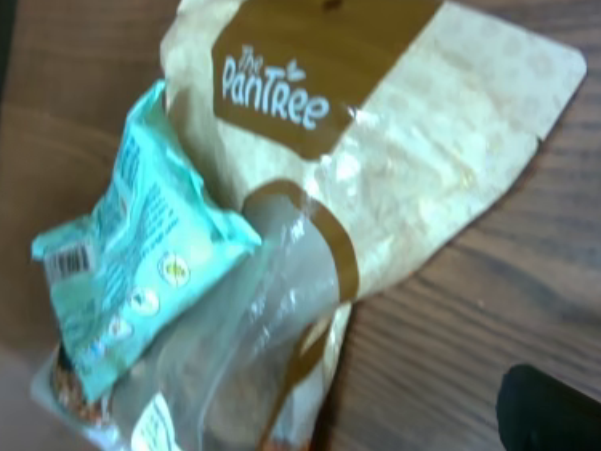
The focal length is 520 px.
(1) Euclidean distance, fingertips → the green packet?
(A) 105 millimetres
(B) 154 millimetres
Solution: (A) 105 millimetres
